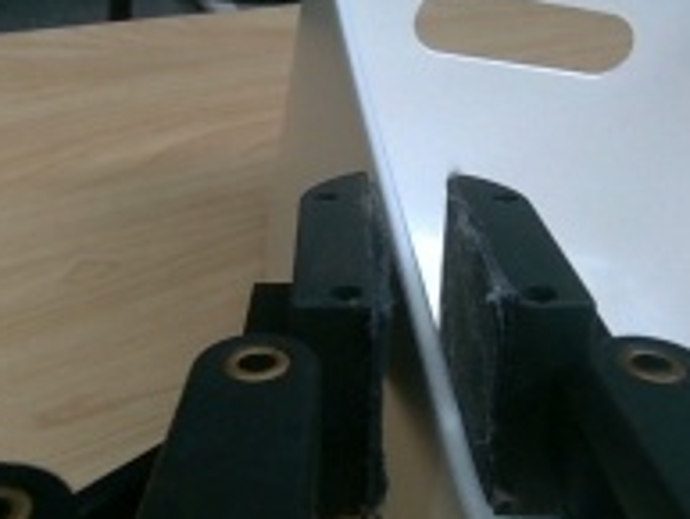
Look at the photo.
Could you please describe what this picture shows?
A black two-fingered gripper is positioned around the edge of a thin white panel with a rounded slot cut in it, above a light wood-grain surface.
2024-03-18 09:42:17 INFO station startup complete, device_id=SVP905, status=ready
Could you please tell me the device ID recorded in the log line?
SVP905
is the slot handle at (x=520, y=34) nearer to camera compared to point (x=141, y=180)
no
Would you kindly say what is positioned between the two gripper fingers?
The edge of a white panel
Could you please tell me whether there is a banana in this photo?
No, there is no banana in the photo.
ok so point (x=545, y=434) and point (x=595, y=152), which one is further away from the camera in this shot
point (x=595, y=152)
farther from camera: point (x=641, y=492) or point (x=427, y=363)?
point (x=427, y=363)
